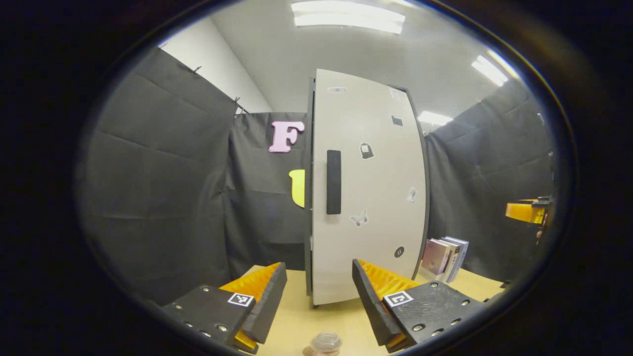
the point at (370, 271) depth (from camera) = 10.2 centimeters.
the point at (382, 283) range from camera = 8.1 centimeters.
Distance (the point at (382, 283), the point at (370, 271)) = 2.1 centimeters.
